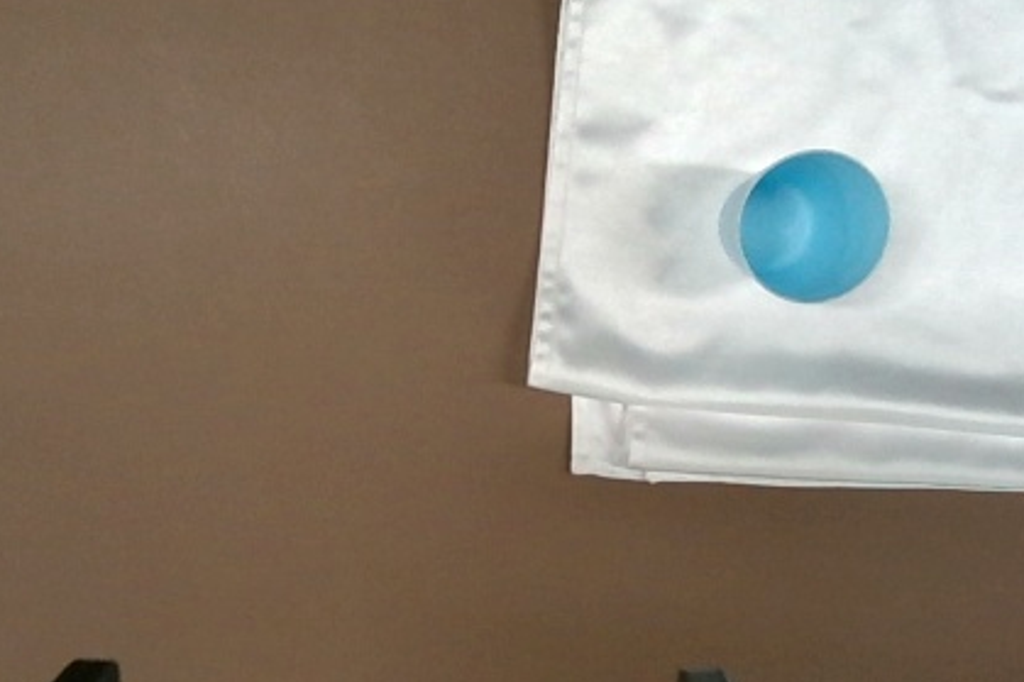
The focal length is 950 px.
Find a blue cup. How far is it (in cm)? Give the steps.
Pixel: (815, 223)
Endpoints: (739, 227), (888, 227)
Apparent size = 888 - 739 = 149 px
Physical size ≈ 7.2 cm
Distance = focal length * physical size / apparent size = 950 * 7.2 / 149 = 45.9 cm
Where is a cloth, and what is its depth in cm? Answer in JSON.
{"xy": [942, 147], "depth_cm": 54.1}
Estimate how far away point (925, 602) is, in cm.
57.9
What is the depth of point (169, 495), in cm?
58.7
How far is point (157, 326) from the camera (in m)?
0.573
